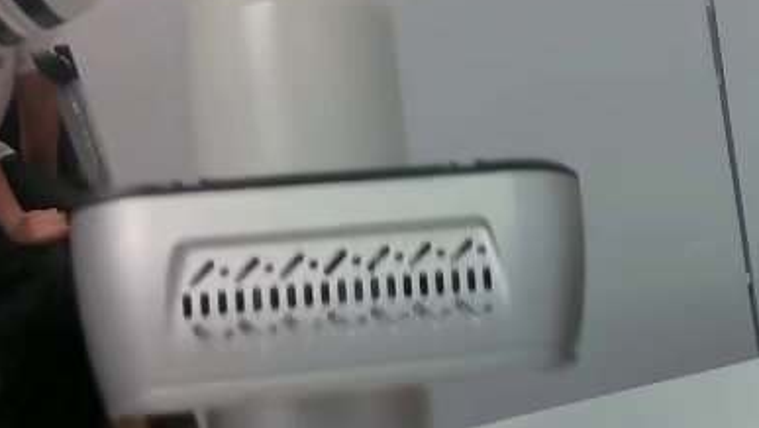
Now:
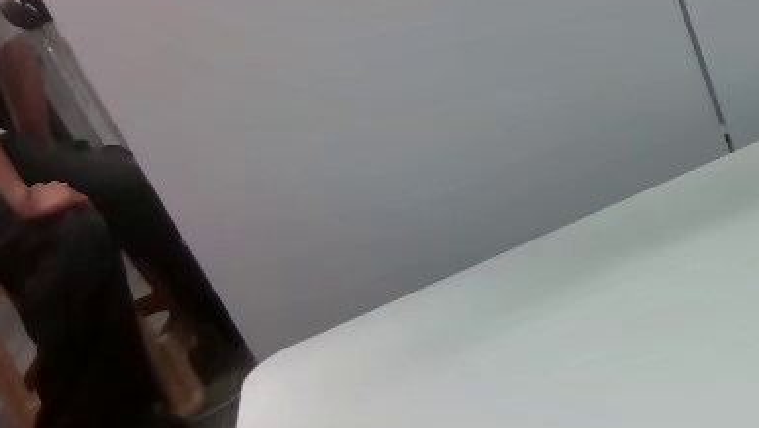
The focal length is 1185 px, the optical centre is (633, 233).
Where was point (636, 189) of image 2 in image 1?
[655, 370]
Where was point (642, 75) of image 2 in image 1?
[684, 256]
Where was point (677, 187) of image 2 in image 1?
[703, 386]
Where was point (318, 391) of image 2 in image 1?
out of view
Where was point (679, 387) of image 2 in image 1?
out of view
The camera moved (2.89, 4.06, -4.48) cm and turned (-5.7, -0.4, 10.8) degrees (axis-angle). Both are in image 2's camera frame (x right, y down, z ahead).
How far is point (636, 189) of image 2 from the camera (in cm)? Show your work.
Match in image 1: (655, 370)
Lens distortion: small
Without the rotation = (655, 370) rotated by (5.7, 0.4, -10.8) degrees = (677, 245)
Disparity in y = 245 − 189 = 56 px
Pixels from centre = 245 − 233 = 12 px
Depth = (focal length × move down − pixels from centre × move ahead) ÷ disparity = (1185 × 4.06 − 12 × (-4.48)) ÷ 56 = (4811.1 − (-53.76)) ÷ 56 = 4864.86 ÷ 56 = 86.9 cm
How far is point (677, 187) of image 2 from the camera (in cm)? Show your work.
Match in image 1: (703, 386)
Lens distortion: small
Without the rotation = (703, 386) rotated by (5.7, 0.4, -10.8) degrees = (727, 252)
Disparity in y = 252 − 187 = 65 px
Pixels from centre = 252 − 233 = 19 px
Depth = (focal length × move down − pixels from centre × move ahead) ÷ disparity = (1185 × 4.06 − 19 × (-4.48)) ÷ 65 = (4811.1 − (-85.12)) ÷ 65 = 4896.22 ÷ 65 = 75.3 cm
